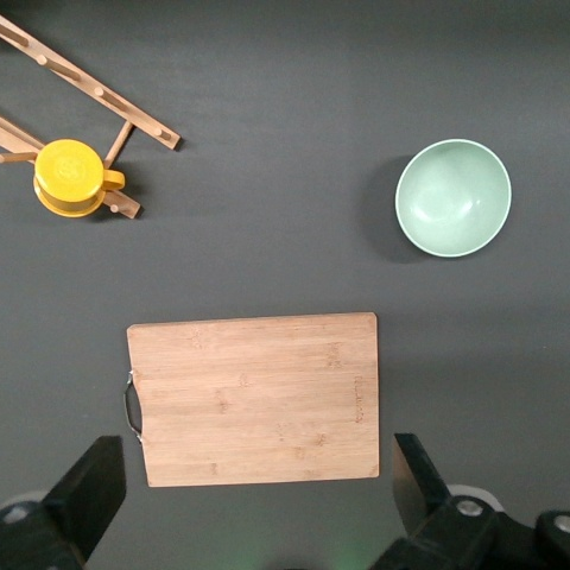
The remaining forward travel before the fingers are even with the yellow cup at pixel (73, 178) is 0.328 metres.
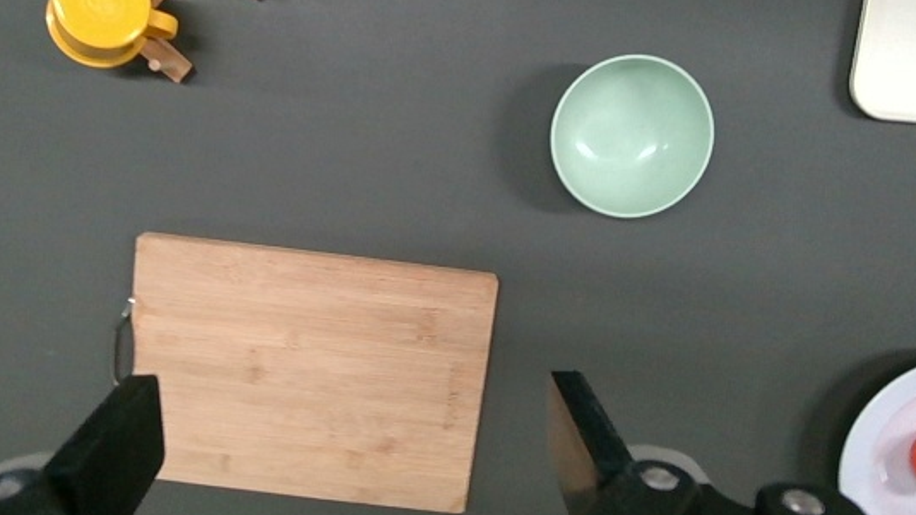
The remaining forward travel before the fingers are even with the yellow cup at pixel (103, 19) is 0.329 metres.
